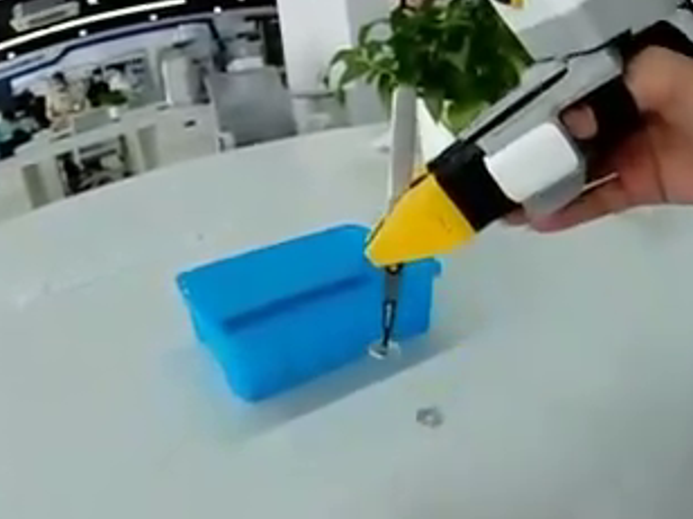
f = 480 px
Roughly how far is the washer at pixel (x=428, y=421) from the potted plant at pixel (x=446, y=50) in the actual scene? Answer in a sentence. The distance from the washer at pixel (x=428, y=421) to the potted plant at pixel (x=446, y=50) is 56.0 centimeters.
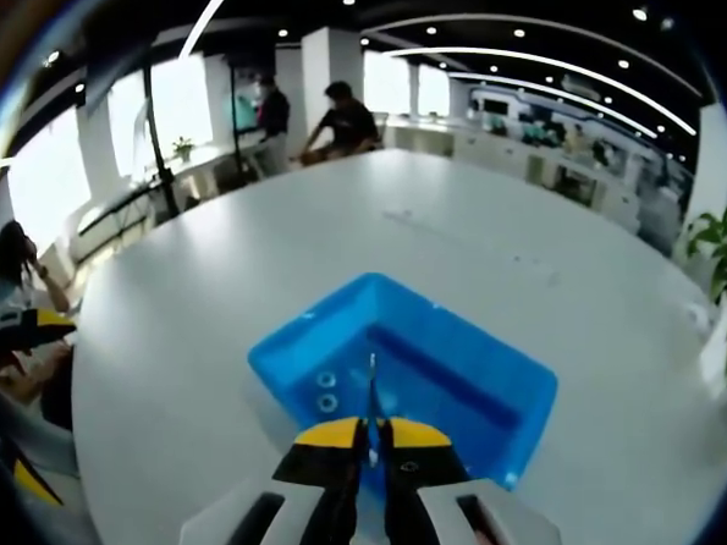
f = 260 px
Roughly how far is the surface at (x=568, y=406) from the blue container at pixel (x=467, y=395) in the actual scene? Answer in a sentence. The distance from the surface at (x=568, y=406) to the blue container at pixel (x=467, y=395) is 10.2 centimeters.
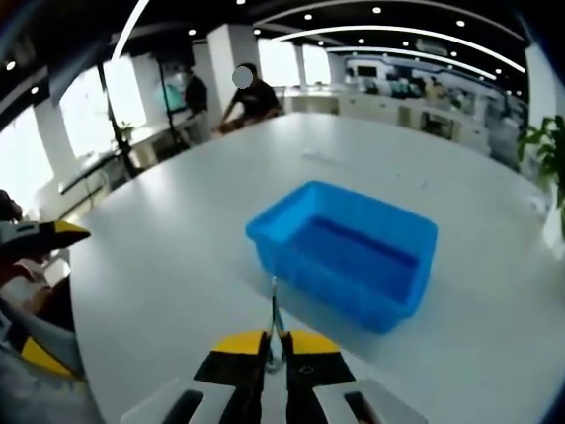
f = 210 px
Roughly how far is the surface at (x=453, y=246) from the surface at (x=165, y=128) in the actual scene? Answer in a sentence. The distance from the surface at (x=453, y=246) to the surface at (x=165, y=128) is 222.7 centimeters.
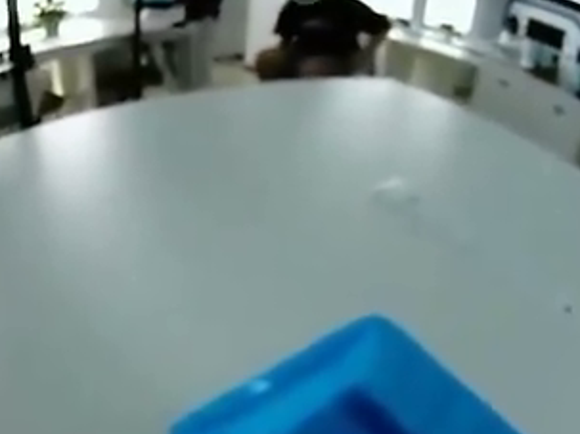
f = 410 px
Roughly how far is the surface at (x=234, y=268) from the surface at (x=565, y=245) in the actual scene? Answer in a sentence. The distance from the surface at (x=234, y=268) to the surface at (x=565, y=245) is 39.2 centimeters.
